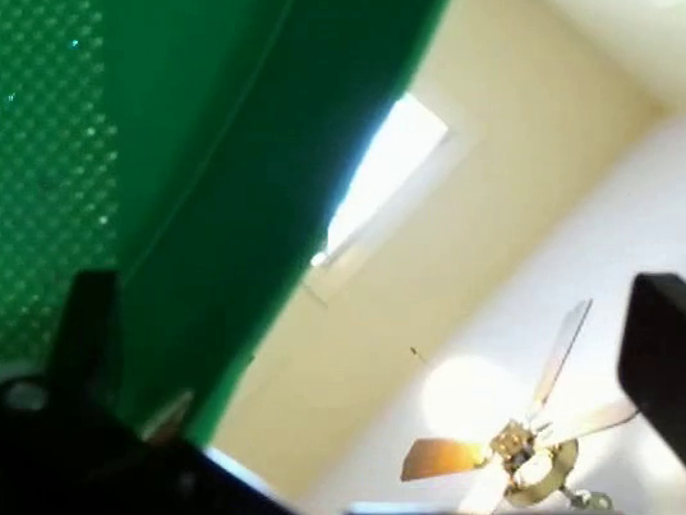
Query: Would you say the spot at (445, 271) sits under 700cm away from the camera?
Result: Yes
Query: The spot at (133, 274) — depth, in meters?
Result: 0.175
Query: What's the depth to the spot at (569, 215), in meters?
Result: 4.449
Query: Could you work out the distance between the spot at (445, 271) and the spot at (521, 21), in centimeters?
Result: 128.5
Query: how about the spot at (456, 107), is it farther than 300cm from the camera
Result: Yes
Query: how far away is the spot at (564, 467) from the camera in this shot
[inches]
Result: 109.2
